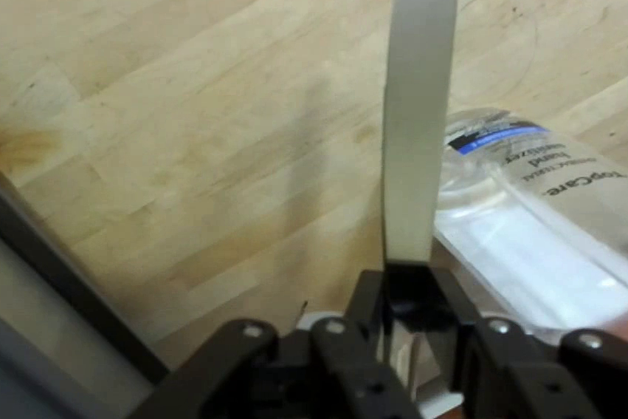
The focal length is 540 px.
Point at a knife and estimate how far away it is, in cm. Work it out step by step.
Pixel: (418, 126)
Edges: (383, 117), (446, 122)
Apparent span = √((446 - 383)² + (122 - 117)²) = 63 px
Real span ≈ 1.6 cm
Depth = focal length × real span / apparent span = 540 × 1.6 / 63 = 13.7 cm
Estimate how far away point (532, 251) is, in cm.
28.1
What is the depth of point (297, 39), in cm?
30.5
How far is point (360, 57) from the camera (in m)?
0.319
